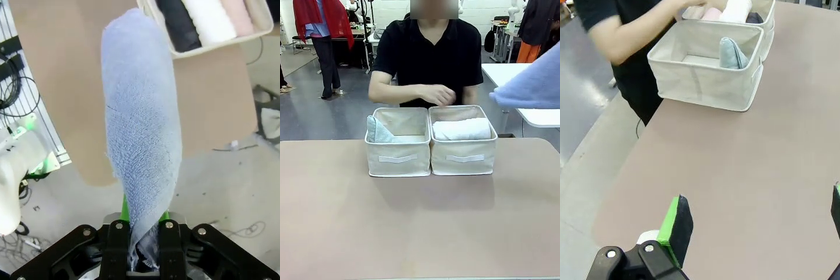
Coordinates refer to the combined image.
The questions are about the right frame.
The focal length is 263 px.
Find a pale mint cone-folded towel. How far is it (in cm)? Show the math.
Location: (732, 53)
Edge pixels: (734, 41), (734, 69)
Span in pixels = 69 − 41 = 28 px
Physical span ≈ 6.7 cm
Distance from the camera = focal length × physical span / span in pixels = 263 × 6.7 / 28 = 62.9 cm
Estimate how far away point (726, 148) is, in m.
0.63
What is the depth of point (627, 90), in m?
0.92
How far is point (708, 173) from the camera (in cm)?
59.2
